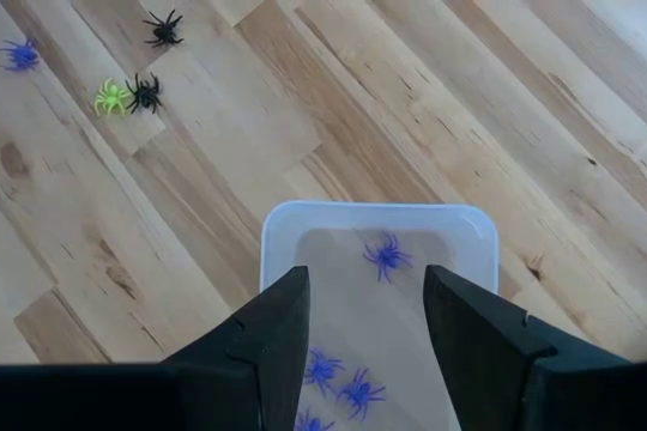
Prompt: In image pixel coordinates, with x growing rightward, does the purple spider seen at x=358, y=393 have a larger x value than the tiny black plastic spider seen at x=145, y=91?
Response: Yes

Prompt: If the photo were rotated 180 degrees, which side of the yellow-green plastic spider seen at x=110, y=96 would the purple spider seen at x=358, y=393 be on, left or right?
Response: Left

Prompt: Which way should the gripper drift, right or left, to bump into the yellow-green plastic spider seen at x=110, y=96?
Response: Left

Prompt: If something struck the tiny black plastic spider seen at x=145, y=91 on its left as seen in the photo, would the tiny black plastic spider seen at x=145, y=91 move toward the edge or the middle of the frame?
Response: The middle

